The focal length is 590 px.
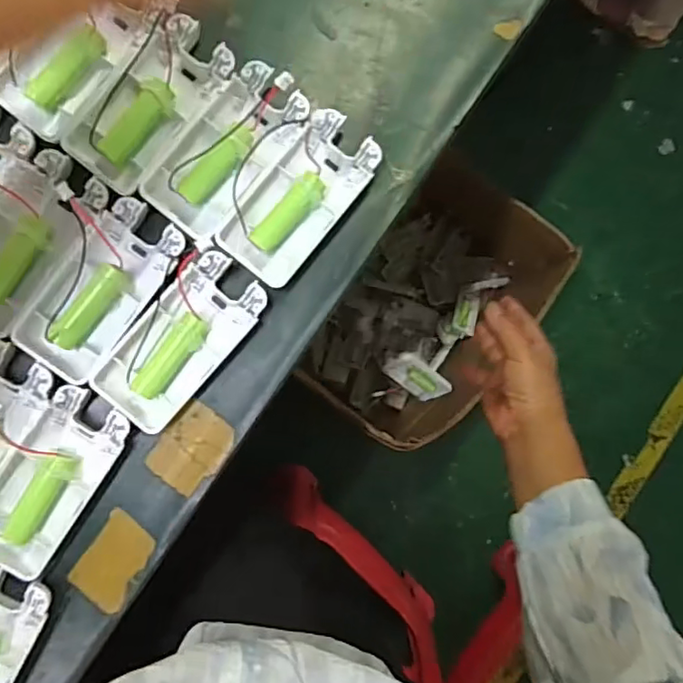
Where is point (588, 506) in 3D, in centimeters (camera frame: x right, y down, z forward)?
(18.2, 12.2, 43.6)

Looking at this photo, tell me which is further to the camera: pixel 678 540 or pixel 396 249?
pixel 678 540

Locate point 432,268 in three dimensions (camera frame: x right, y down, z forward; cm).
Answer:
(15.5, -12.4, 100.5)

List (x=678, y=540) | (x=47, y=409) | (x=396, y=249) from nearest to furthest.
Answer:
(x=47, y=409) → (x=396, y=249) → (x=678, y=540)

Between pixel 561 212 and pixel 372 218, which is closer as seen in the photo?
pixel 372 218

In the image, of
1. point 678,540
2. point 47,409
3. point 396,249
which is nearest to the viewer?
point 47,409

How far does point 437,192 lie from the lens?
3.433 feet

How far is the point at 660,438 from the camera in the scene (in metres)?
1.065

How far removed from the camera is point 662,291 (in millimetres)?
1030

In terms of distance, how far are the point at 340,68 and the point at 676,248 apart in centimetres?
90.9

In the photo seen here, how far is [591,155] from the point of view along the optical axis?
1.027 meters

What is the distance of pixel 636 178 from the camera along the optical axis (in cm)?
102.6

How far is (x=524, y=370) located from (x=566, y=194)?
660 millimetres

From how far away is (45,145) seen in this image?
306 millimetres

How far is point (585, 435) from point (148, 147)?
3.322 ft

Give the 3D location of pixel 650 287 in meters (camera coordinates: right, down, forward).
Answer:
(0.538, -0.094, 1.030)

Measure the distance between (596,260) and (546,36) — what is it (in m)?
0.395

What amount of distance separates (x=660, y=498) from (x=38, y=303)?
125.7 cm

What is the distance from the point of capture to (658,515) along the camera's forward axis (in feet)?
3.929

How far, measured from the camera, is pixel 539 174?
3.431 ft

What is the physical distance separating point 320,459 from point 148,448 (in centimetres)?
71.2

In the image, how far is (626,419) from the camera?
3.539 ft

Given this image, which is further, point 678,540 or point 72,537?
point 678,540
